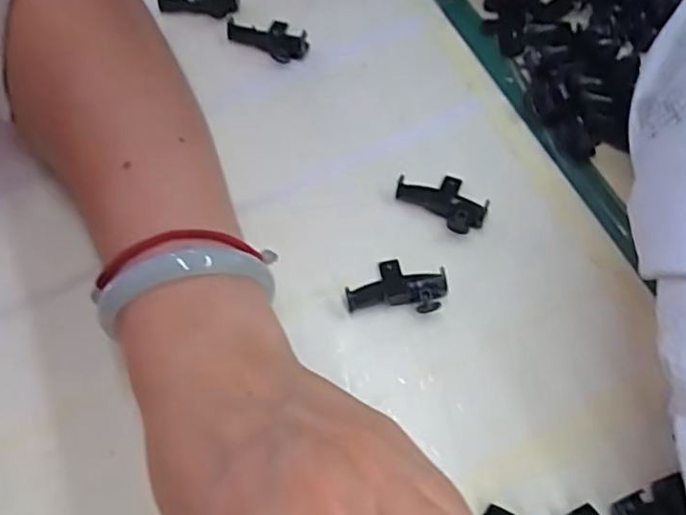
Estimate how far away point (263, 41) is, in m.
0.33
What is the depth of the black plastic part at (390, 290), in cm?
26.9
